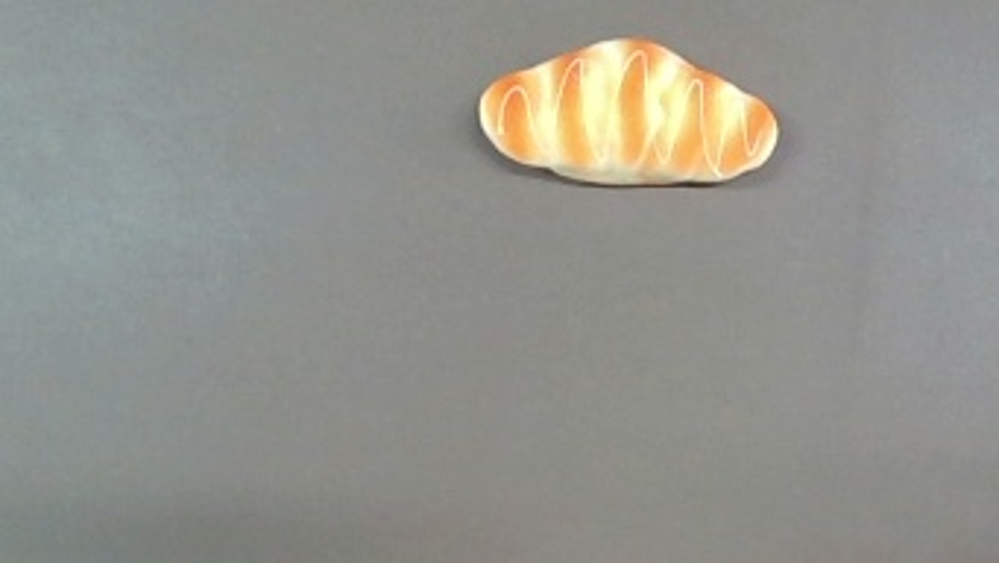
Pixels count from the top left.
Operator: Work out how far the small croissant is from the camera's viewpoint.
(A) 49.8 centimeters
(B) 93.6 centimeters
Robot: (A) 49.8 centimeters
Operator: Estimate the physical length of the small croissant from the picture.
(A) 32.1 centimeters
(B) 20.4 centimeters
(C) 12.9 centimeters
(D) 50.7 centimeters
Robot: (C) 12.9 centimeters
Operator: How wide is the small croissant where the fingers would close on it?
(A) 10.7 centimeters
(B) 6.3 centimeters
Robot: (B) 6.3 centimeters
